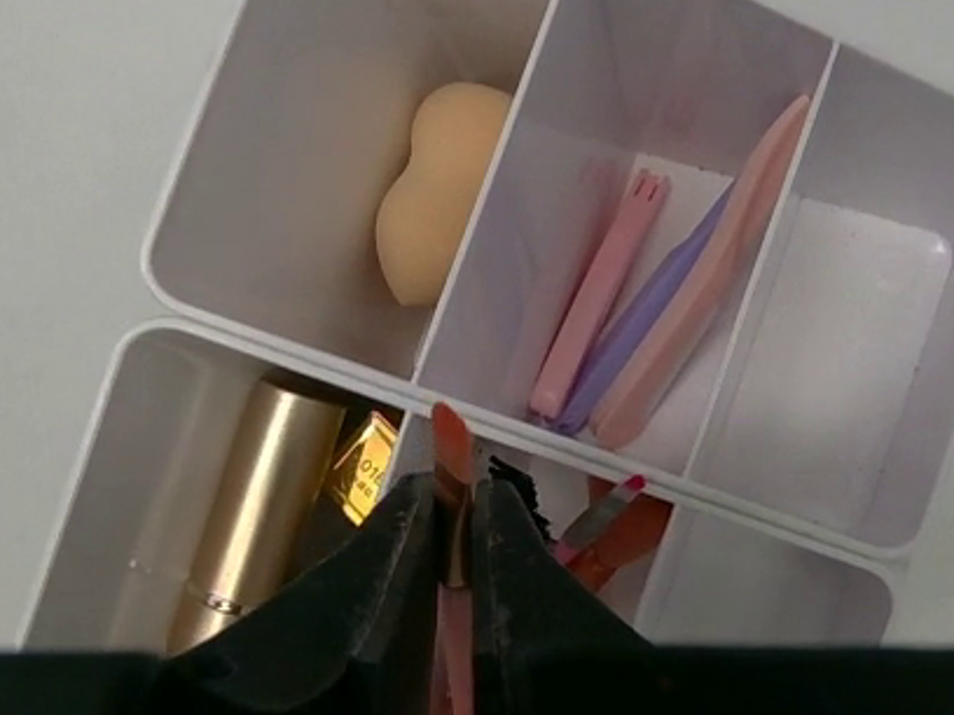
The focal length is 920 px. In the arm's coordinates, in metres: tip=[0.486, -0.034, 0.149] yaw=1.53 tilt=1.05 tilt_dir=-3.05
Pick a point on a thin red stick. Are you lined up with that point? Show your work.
Thin red stick: at (450, 447)
Where the gripper would land if lowered straight down: (460, 498)
Gap right in the image ~ -0.002 m
Gap up in the image ~ 0.009 m
Image right, in the arm's axes = (cos(yaw), sin(yaw)) = (cos(1.53), sin(1.53)) = (0.041, 0.999)
Image up, in the arm's axes = (-sin(yaw), cos(yaw)) = (-0.999, 0.041)
Move = gap right * image right + gap up * image up = -0.002 * (0.041, 0.999) + 0.009 * (-0.999, 0.041) = (-0.009, -0.002) m
Goal = tip + move = (0.486, -0.034) + (-0.009, -0.002) = (0.477, -0.036) m
Distance to move = sqrt((-0.009)**2 + (-0.002)**2) = 0.009 m
Lined up (within 0.02 m)? 0.009 < 0.02, so yes
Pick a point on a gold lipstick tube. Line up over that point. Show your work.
Gold lipstick tube: at (258, 498)
Where the gripper would land if lowered straight down: (460, 498)
Gap right in the image ~ -0.054 m
Gap up in the image ~ 0.002 m
Image right, in the arm's axes = (cos(yaw), sin(yaw)) = (cos(1.53), sin(1.53)) = (0.041, 0.999)
Image up, in the arm's axes = (-sin(yaw), cos(yaw)) = (-0.999, 0.041)
Move = gap right * image right + gap up * image up = -0.054 * (0.041, 0.999) + 0.002 * (-0.999, 0.041) = (-0.004, -0.054) m
Goal = tip + move = (0.486, -0.034) + (-0.004, -0.054) = (0.482, -0.088) m
Distance to move = sqrt((-0.004)**2 + (-0.054)**2) = 0.054 m
Lined up to begin with (within 0.02 m)? 0.054 >= 0.02, so no
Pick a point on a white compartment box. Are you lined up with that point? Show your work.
White compartment box: at (293, 54)
Where the gripper would land if lowered straight down: (460, 498)
Gap right in the image ~ -0.036 m
Gap up in the image ~ 0.087 m
Image right, in the arm's axes = (cos(yaw), sin(yaw)) = (cos(1.53), sin(1.53)) = (0.041, 0.999)
Image up, in the arm's axes = (-sin(yaw), cos(yaw)) = (-0.999, 0.041)
Move = gap right * image right + gap up * image up = -0.036 * (0.041, 0.999) + 0.087 * (-0.999, 0.041) = (-0.088, -0.032) m
Goal = tip + move = (0.486, -0.034) + (-0.088, -0.032) = (0.398, -0.066) m
Distance to move = sqrt((-0.088)**2 + (-0.032)**2) = 0.094 m
Lined up (within 0.02 m)? 0.094 >= 0.02, so no
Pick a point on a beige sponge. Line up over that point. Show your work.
Beige sponge: at (433, 195)
Where the gripper would land if lowered straight down: (460, 498)
Gap right in the image ~ -0.021 m
Gap up in the image ~ 0.074 m
Image right, in the arm's axes = (cos(yaw), sin(yaw)) = (cos(1.53), sin(1.53)) = (0.041, 0.999)
Image up, in the arm's axes = (-sin(yaw), cos(yaw)) = (-0.999, 0.041)
Move = gap right * image right + gap up * image up = -0.021 * (0.041, 0.999) + 0.074 * (-0.999, 0.041) = (-0.075, -0.018) m
Goal = tip + move = (0.486, -0.034) + (-0.075, -0.018) = (0.411, -0.052) m
Distance to move = sqrt((-0.075)**2 + (-0.018)**2) = 0.077 m
Lined up to begin with (within 0.02 m)? 0.077 >= 0.02, so no
